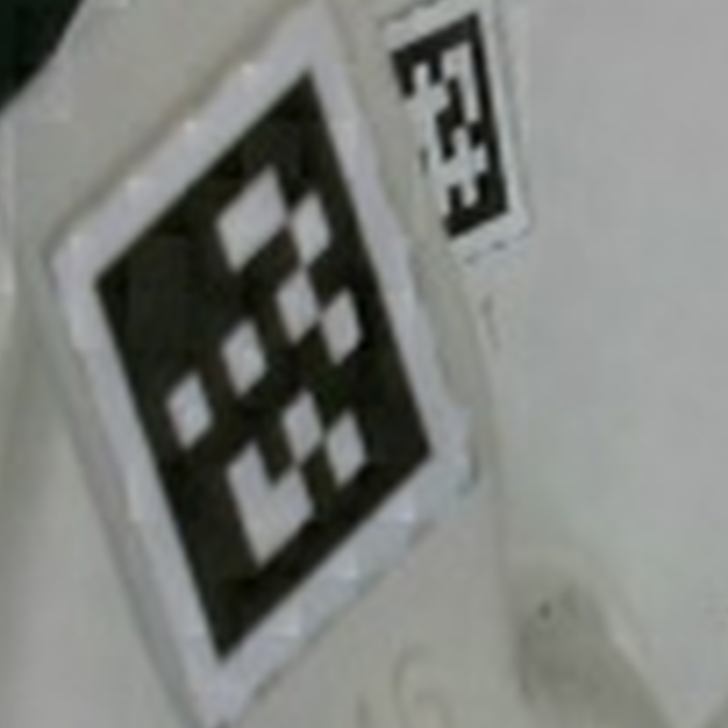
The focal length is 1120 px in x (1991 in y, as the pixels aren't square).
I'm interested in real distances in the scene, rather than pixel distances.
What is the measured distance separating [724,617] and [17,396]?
122mm

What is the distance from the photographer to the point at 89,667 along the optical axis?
0.674 ft

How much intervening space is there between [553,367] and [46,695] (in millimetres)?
93

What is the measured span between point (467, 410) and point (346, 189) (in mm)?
14

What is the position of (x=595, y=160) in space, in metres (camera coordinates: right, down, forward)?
(0.040, -0.020, 0.193)

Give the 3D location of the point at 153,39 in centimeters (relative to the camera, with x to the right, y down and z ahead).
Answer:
(-1.7, -1.5, 9.7)

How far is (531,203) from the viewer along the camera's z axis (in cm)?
19.5

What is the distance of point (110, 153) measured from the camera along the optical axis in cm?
9.8

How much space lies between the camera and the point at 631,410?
0.19m

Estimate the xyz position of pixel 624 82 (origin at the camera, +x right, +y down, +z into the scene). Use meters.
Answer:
(0.045, -0.028, 0.192)

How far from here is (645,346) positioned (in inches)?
7.58

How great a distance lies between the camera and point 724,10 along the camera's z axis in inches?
7.43

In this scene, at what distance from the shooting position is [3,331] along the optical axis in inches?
7.68

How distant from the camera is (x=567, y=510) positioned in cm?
19.5

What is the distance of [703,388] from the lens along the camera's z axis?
191mm
